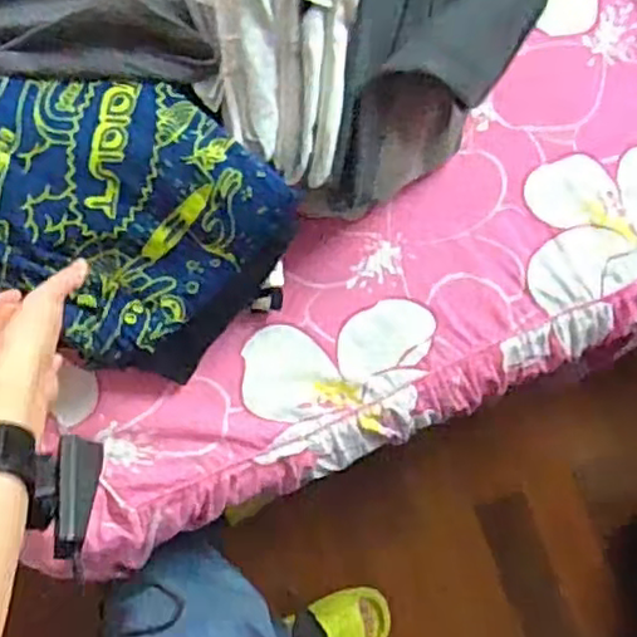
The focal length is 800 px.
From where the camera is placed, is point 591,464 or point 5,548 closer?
point 5,548

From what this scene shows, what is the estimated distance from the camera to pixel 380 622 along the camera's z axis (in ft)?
4.407

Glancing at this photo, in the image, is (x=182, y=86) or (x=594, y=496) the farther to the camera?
(x=594, y=496)

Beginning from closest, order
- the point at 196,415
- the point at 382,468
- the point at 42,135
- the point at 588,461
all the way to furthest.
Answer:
1. the point at 42,135
2. the point at 196,415
3. the point at 382,468
4. the point at 588,461

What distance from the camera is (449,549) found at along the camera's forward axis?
1.402 metres

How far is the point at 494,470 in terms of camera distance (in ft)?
4.520

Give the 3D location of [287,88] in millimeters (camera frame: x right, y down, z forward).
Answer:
(-25, -178, 605)

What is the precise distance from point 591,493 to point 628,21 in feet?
3.105

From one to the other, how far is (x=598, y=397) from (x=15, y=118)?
4.062ft

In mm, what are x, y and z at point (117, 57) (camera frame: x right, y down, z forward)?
(-156, -203, 596)

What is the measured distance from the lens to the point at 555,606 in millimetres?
1398

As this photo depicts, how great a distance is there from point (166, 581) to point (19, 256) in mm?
377

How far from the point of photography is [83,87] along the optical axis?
600 mm

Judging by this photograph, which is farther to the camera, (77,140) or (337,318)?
(337,318)

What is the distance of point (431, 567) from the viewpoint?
1.405 meters

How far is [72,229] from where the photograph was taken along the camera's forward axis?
622mm

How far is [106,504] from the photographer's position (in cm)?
75.0

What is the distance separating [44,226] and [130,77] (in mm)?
136

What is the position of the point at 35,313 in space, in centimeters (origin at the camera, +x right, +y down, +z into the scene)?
(-19.7, -0.3, 54.1)

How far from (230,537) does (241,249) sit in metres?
0.791

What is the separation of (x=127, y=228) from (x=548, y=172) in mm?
435

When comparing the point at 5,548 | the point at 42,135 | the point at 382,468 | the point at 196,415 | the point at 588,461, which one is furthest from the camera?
the point at 588,461

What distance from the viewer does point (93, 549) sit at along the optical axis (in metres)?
0.750
